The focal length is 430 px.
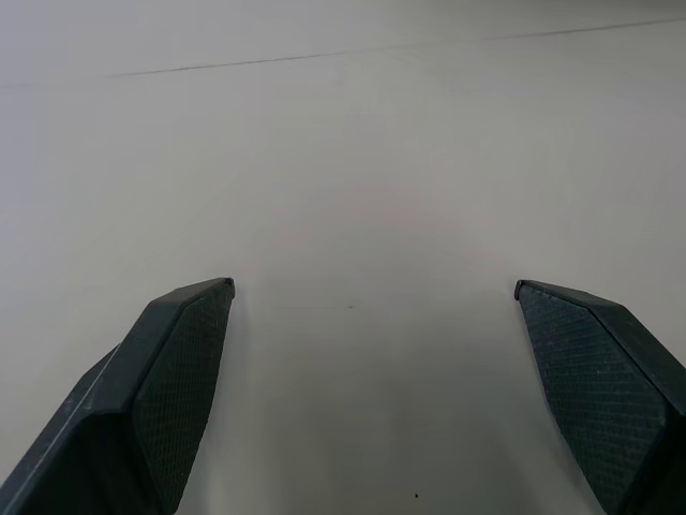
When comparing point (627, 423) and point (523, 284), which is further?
point (523, 284)

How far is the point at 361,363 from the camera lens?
0.316ft

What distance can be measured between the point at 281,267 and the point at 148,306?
4.6 cm

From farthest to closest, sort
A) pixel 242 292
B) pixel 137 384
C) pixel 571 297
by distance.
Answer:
pixel 242 292 > pixel 571 297 > pixel 137 384

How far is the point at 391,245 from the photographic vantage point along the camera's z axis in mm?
119

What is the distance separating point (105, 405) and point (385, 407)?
0.056 metres

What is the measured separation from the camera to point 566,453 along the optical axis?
85mm

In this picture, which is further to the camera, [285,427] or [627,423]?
[285,427]

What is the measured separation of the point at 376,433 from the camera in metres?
0.089

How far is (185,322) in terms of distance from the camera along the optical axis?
0.072 metres

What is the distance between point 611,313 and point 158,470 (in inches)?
3.07

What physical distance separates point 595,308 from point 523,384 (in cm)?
2.8

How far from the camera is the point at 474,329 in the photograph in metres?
0.100

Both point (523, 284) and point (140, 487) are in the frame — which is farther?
point (523, 284)

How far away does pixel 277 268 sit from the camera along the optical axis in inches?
4.54

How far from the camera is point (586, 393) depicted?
0.234 feet

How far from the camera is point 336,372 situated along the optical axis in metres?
0.095

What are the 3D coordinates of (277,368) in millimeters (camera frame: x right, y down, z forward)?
(-15, 25, 96)

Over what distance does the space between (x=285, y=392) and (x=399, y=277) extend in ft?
0.136

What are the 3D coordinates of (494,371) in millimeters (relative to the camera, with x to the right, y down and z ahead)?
(34, 25, 94)

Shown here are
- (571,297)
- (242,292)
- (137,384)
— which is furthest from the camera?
(242,292)

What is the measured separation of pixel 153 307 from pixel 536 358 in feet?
0.253

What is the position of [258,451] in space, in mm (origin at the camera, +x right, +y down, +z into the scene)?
(-17, 39, 86)
